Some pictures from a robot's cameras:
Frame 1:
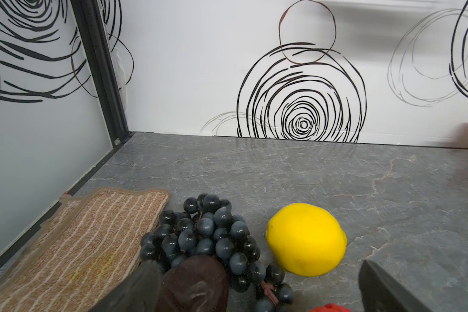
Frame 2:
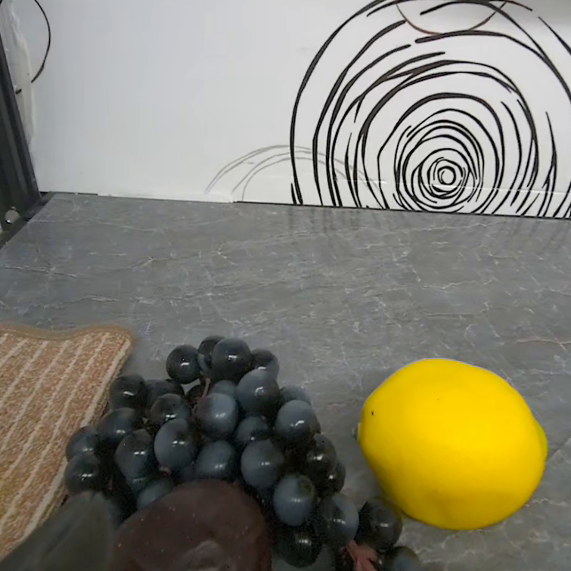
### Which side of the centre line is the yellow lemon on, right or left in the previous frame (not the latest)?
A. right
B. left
A. right

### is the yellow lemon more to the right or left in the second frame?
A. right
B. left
A. right

